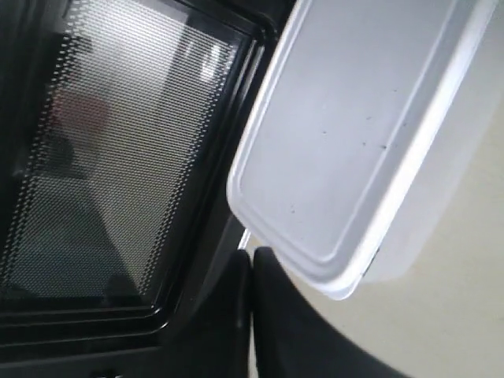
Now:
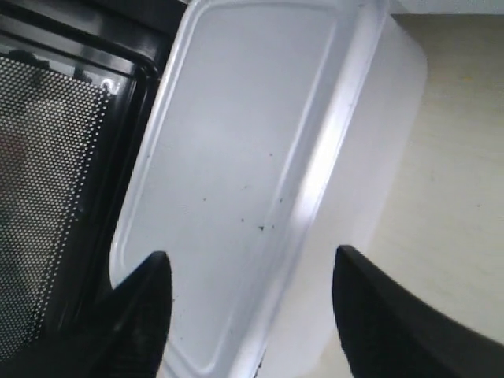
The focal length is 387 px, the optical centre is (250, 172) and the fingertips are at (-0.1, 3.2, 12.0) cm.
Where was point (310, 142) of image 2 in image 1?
[436, 77]
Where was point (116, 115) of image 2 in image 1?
[236, 70]
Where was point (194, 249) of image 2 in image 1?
[313, 171]
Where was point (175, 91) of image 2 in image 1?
[296, 41]
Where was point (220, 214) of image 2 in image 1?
[342, 142]
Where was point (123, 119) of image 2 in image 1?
[241, 74]
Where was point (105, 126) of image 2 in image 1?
[227, 80]
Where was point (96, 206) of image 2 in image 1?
[211, 153]
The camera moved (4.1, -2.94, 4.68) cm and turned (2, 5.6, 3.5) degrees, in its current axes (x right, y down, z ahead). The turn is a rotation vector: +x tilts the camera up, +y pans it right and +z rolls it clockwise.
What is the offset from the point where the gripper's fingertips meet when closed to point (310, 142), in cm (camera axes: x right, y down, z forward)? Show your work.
Match in image 1: (436, 77)
Lens distortion: small
With the camera's turn undone = (436, 77) rotated by (-2, -5.6, -3.5) degrees = (385, 85)
Shift in x = 385 - 310 = 75 px
Pixels from centre = 385 - 250 = 135 px
Depth = (focal length × move right - pixels from centre × move ahead) / shift = (387 × 4.1 - 135 × 4.68) / 75 = (1586.7 - 631.8) / 75 = 954.9 / 75 = 12.7 cm
Right of the camera = (x - centre x) × depth / focal length = (310 - 250) × 12.7 / 387 = 2.0 cm
Down from the camera = (y - centre y) × depth / focal length = (142 - 172) × 12.7 / 387 = -1.0 cm
From the fingertips = (right, down, depth) - fingertips = (2.0, -1.0, 12.7) - (-0.1, 3.2, 12.0) = (2.1, -4.2, 0.7) cm
Would closing now pinch that exact spot? no
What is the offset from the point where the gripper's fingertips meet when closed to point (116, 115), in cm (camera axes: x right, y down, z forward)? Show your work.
Match in image 1: (236, 70)
Lens distortion: small
With the camera's turn undone = (236, 70) rotated by (-2, -5.6, -3.5) degrees = (192, 86)
Shift in x = 192 - 116 = 76 px
Pixels from centre = 192 - 250 = -58 px
Depth = (focal length × move right - pixels from centre × move ahead) / shift = (387 × 4.1 - (-58) × 4.68) / 76 = (1586.7 - (-271.44)) / 76 = 1858.14 / 76 = 24.4 cm
Right of the camera = (x - centre x) × depth / focal length = (116 - 250) × 24.4 / 387 = -8.4 cm
Down from the camera = (y - centre y) × depth / focal length = (115 - 172) × 24.4 / 387 = -3.6 cm
From the fingertips = (right, down, depth) - fingertips = (-8.4, -3.6, 24.4) - (-0.1, 3.2, 12.0) = (-8.3, -6.8, 12.4) cm
Would closing now pinch that exact spot? no
